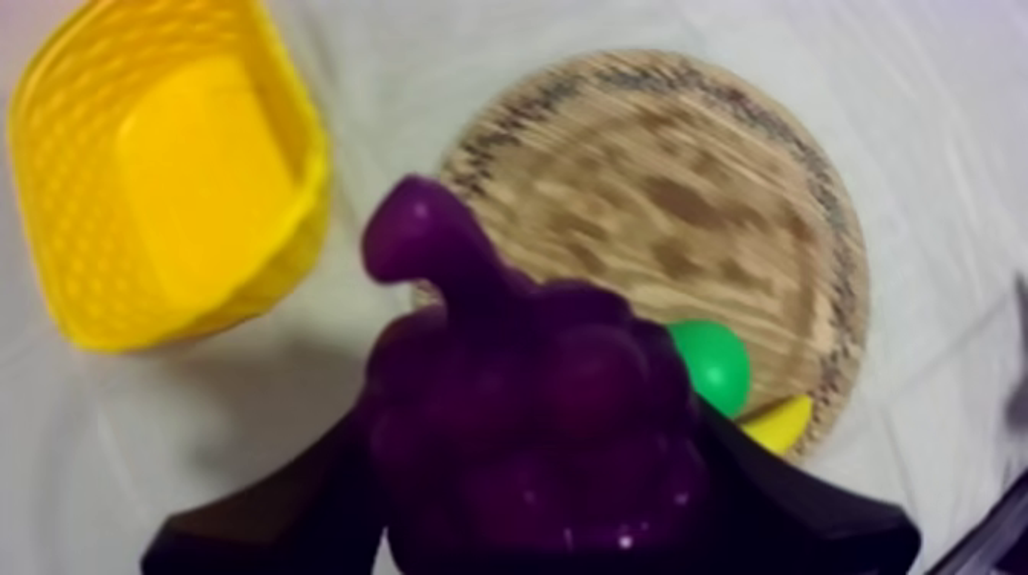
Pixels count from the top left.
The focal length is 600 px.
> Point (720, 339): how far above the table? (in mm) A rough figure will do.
It's 56 mm up.
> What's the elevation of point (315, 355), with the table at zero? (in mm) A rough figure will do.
Its height is 0 mm.
